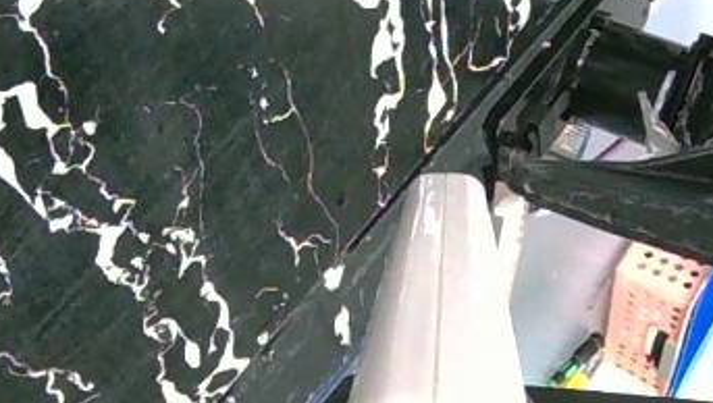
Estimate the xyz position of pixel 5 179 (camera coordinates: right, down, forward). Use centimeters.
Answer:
(-8.9, -0.5, 24.2)

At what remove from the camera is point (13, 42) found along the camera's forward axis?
230 millimetres

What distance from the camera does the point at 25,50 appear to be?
234 millimetres

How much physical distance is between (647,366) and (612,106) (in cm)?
48.7

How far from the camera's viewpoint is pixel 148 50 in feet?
0.873

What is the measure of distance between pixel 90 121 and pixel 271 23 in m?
0.075

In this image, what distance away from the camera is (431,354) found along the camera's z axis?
0.088 meters

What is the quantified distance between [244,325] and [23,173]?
13.3 cm

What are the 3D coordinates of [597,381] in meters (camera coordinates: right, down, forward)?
(0.279, 0.208, 1.004)

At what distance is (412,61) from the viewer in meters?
0.391

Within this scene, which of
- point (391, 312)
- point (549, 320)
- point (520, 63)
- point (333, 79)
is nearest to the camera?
point (391, 312)

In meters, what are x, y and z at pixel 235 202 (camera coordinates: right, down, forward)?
(-0.041, 0.001, 0.325)

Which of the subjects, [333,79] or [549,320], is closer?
[333,79]

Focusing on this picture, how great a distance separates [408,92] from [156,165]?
14.5cm

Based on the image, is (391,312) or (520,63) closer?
(391,312)

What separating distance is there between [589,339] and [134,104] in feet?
2.303

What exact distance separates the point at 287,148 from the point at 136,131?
0.076 metres

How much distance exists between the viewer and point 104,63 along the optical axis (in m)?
0.255

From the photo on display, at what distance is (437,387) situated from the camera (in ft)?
0.269

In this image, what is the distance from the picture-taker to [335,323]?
427mm

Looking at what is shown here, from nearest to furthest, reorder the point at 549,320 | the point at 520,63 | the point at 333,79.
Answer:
1. the point at 333,79
2. the point at 520,63
3. the point at 549,320

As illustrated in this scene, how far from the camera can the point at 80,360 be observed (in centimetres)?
28.9
